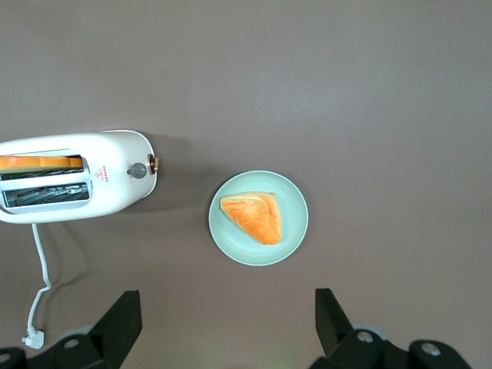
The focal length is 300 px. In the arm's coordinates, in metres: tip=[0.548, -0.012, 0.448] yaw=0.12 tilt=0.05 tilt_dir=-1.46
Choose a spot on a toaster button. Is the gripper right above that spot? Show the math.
Toaster button: at (138, 171)
Spot straight below the gripper: (245, 171)
Offset right in the image ≈ -0.159 m
Offset up in the image ≈ 0.022 m
Image right, in the arm's axes = (cos(yaw), sin(yaw)) = (cos(0.12), sin(0.12)) = (0.993, 0.120)
Image up, in the arm's axes = (-sin(yaw), cos(yaw)) = (-0.120, 0.993)
Move = offset right * image right + offset up * image up = -0.159 * (0.993, 0.120) + 0.022 * (-0.120, 0.993) = (-0.161, 0.003) m
New position = tip + move = (0.548, -0.012) + (-0.161, 0.003) = (0.387, -0.009) m
Length of the move = sqrt((-0.161)^2 + 0.003^2) = 0.161 m
Lined up (within 0.02 m)? 0.161 >= 0.02, so no
